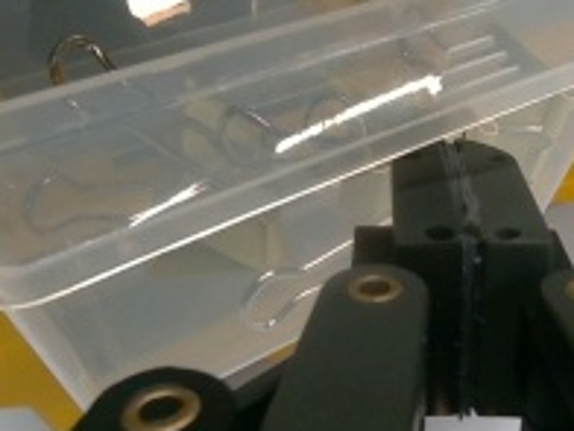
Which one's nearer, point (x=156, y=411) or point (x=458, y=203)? point (x=156, y=411)
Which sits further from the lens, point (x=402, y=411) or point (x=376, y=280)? point (x=376, y=280)
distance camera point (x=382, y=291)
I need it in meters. around 0.084 m
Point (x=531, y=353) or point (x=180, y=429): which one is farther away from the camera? point (x=531, y=353)
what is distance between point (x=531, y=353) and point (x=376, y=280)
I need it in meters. around 0.024 m
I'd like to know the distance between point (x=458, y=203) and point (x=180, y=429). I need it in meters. around 0.058 m
